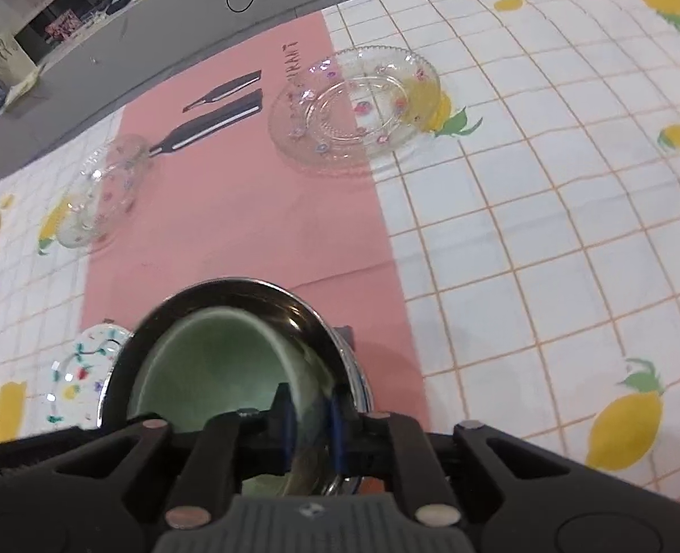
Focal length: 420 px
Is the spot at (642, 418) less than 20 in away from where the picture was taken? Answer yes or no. Yes.
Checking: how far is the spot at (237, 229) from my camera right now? Roughly 33.2 cm from the viewpoint.
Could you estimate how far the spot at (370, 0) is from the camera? 43.6 cm or so.
